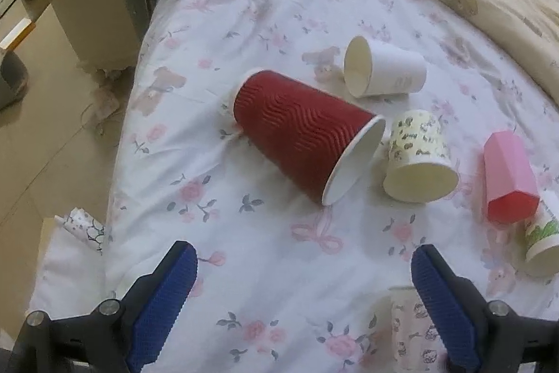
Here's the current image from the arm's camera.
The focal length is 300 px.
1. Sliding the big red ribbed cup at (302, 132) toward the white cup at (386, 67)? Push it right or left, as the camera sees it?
right
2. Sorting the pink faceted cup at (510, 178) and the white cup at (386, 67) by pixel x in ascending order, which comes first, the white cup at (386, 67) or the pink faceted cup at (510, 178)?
the white cup
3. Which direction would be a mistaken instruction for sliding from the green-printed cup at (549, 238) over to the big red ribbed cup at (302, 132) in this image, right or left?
right
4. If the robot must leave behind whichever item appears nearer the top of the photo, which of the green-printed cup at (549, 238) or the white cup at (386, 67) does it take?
the green-printed cup
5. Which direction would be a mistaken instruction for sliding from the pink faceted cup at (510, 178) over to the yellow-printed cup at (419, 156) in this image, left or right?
right
